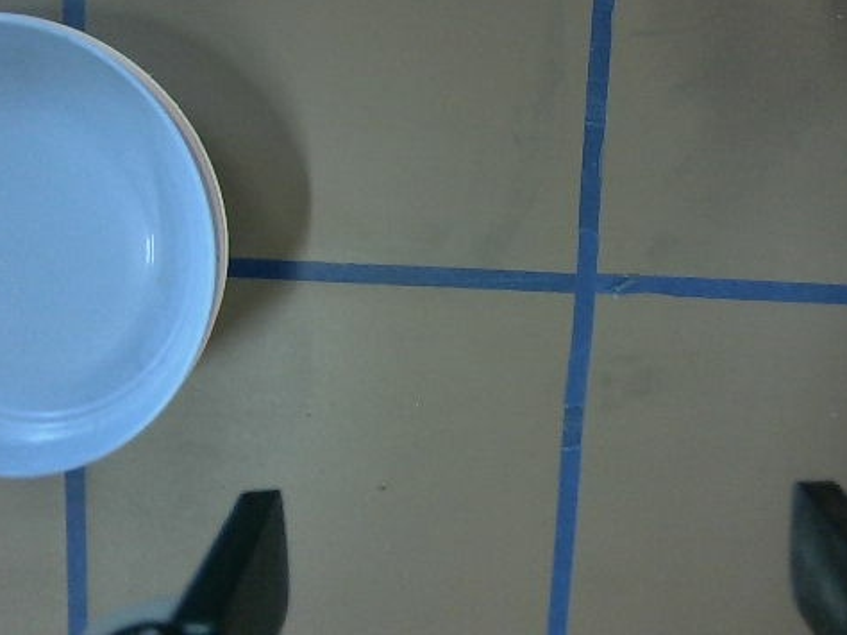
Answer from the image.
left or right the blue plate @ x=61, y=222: left
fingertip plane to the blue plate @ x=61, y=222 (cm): 23
